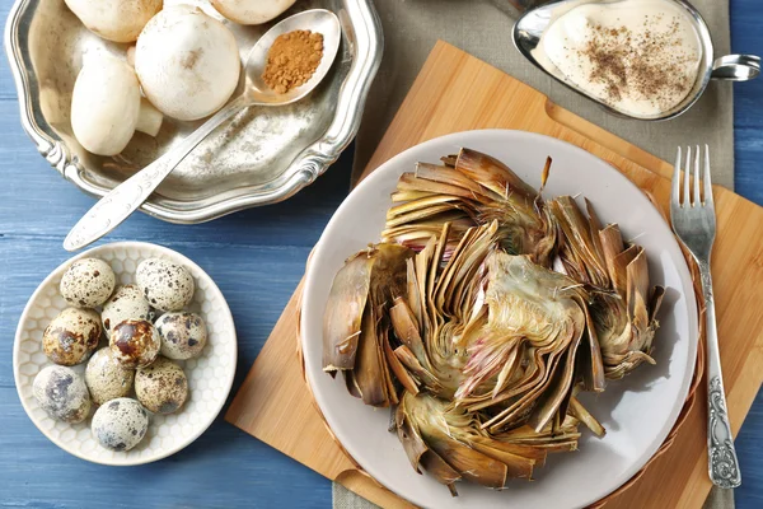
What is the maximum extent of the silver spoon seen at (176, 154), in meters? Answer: 0.200
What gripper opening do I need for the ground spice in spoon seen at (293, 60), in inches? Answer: 1.1
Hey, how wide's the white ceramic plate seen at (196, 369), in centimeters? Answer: 12.6
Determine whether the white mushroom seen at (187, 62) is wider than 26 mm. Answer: Yes.
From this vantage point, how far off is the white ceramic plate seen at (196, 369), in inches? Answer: 28.7
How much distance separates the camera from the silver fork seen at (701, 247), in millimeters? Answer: 711
